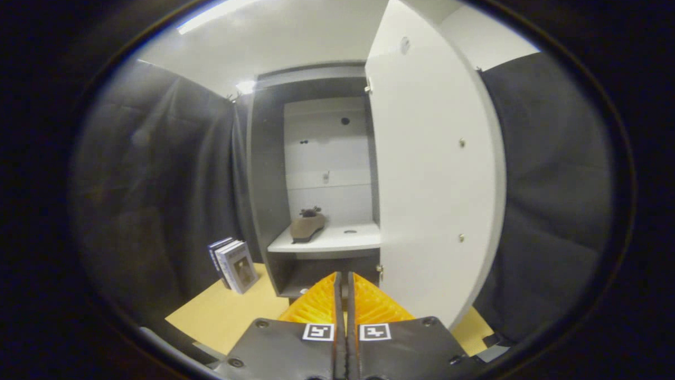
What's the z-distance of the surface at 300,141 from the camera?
Approx. 740 millimeters.
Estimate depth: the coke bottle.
Not in this picture.
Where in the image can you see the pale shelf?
334,239
